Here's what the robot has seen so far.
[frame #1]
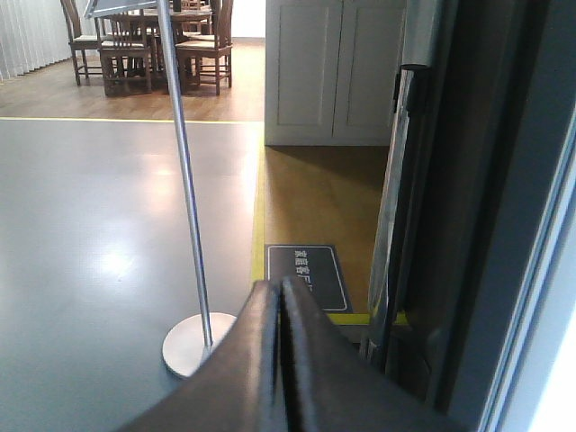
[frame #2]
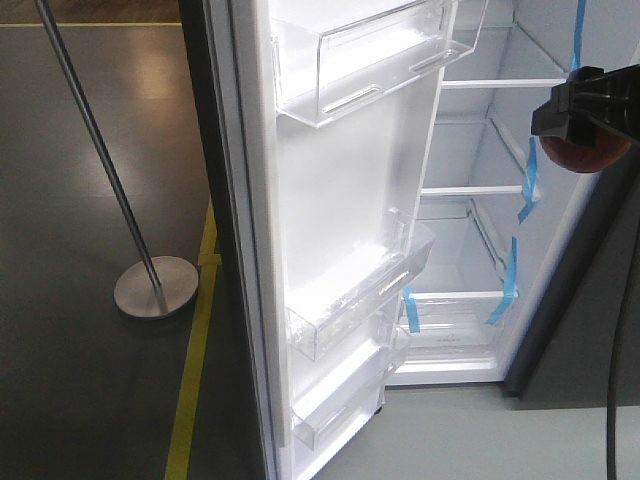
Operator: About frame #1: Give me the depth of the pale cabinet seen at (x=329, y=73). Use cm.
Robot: 295.2
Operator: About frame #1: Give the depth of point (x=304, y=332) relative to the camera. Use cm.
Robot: 8.7
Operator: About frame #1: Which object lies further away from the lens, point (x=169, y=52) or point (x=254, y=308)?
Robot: point (x=169, y=52)
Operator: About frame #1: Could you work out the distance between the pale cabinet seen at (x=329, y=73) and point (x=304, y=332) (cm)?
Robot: 300.4
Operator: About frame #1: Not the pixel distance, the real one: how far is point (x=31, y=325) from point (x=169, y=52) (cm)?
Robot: 104.9
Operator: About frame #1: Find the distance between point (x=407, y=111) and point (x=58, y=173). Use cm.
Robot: 218.1
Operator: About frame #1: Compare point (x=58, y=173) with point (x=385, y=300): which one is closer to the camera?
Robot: point (x=385, y=300)
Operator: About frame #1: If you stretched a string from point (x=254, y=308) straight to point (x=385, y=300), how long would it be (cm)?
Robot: 113.7
